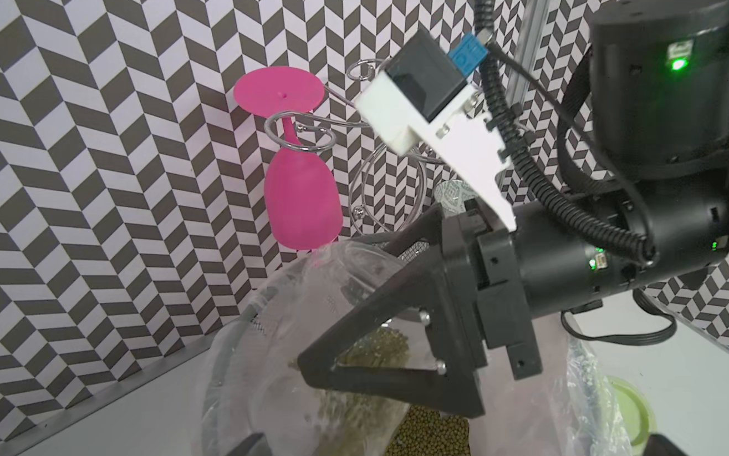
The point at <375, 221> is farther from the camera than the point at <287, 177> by twenty-seven centimetres.
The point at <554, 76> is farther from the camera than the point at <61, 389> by seventeen centimetres.
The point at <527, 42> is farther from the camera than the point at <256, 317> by forty centimetres.
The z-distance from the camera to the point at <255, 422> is twenty-two centimetres.
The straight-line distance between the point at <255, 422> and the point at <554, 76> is seventy-two centimetres.
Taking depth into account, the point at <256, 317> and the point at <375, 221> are forty-three centimetres apart.
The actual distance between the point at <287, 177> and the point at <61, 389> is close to thirty-five centimetres.
